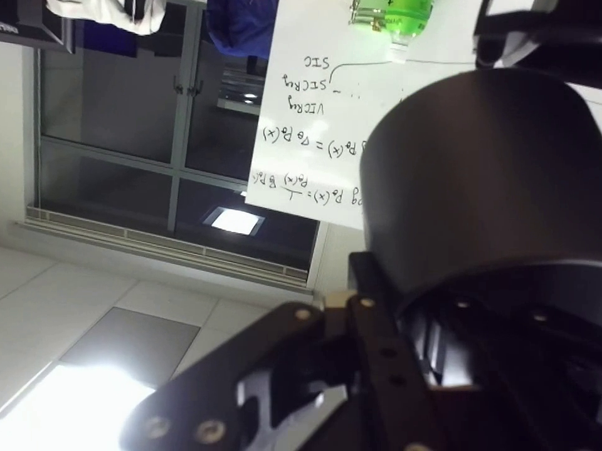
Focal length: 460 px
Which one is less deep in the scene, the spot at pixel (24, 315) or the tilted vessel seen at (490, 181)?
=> The tilted vessel seen at (490, 181).
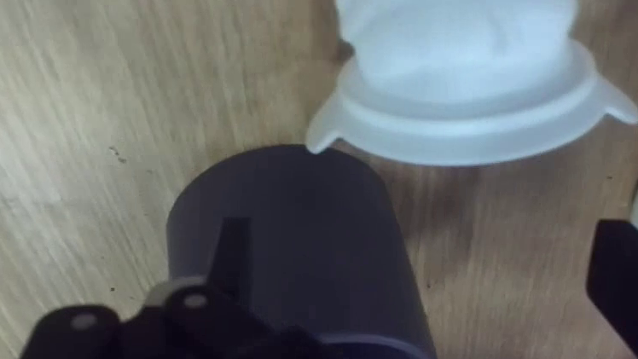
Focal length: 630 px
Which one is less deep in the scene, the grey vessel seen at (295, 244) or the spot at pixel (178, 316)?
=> The spot at pixel (178, 316).
